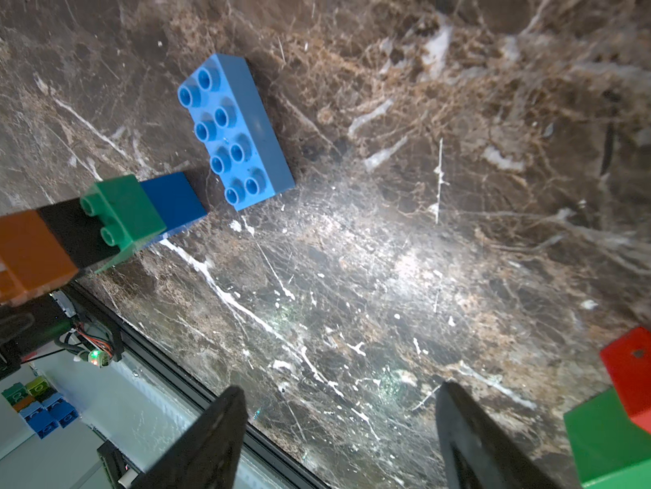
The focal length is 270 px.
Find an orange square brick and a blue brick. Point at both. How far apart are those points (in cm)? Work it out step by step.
Orange square brick: pixel (19, 284), depth ≈ 12.3 cm
Blue brick: pixel (217, 94), depth ≈ 13.2 cm
Gap in the image plane ≈ 12.0 cm
Depth gap = 13.2 - 12.3 = 0.9 cm
Total distance = √(gap in the image plane² + depth gap²) = √(12.0² + 0.9²) = 12.0 cm
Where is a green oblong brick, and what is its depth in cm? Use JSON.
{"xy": [114, 199], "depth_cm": 14.4}
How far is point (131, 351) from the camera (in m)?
0.357
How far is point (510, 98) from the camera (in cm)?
10.1
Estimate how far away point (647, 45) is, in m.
0.083
